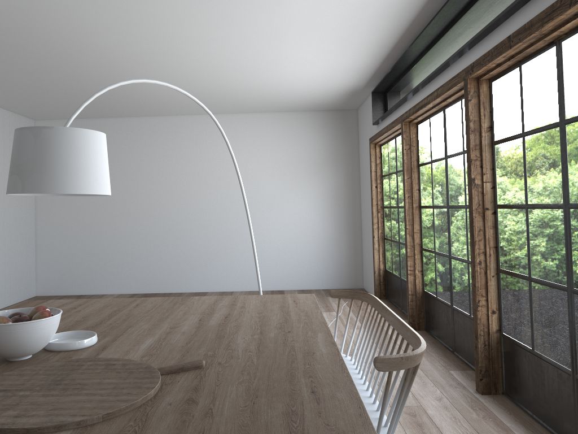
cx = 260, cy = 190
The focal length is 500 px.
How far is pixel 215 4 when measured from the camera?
375cm

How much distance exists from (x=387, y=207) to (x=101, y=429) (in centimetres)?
582

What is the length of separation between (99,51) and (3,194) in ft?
11.4

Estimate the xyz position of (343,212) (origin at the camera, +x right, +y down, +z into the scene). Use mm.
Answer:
(1325, 358, 7929)

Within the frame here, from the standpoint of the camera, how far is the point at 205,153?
8.03 meters

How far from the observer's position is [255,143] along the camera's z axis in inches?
315

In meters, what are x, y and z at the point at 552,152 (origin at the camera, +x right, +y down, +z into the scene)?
(1.58, -0.21, 2.71)

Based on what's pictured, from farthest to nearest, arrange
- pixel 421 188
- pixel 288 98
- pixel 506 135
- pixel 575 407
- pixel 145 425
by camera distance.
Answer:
pixel 288 98 → pixel 421 188 → pixel 506 135 → pixel 575 407 → pixel 145 425

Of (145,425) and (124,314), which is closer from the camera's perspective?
(145,425)

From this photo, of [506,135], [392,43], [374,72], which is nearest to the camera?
[506,135]

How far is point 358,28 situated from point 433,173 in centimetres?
153

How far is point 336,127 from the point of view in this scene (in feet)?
26.2

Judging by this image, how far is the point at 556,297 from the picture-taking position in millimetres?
2706

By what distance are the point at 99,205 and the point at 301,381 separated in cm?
702

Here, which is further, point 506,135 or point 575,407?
point 506,135

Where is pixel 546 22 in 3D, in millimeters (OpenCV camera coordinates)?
(1410, -824, 2460)

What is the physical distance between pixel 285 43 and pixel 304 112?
3.36 metres

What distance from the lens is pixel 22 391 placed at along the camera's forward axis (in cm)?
151

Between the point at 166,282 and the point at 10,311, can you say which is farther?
the point at 166,282

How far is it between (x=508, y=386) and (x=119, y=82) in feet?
10.1

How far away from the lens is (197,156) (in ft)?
26.4

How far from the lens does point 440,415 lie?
3.08 metres

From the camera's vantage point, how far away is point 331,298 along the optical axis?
7.08 metres
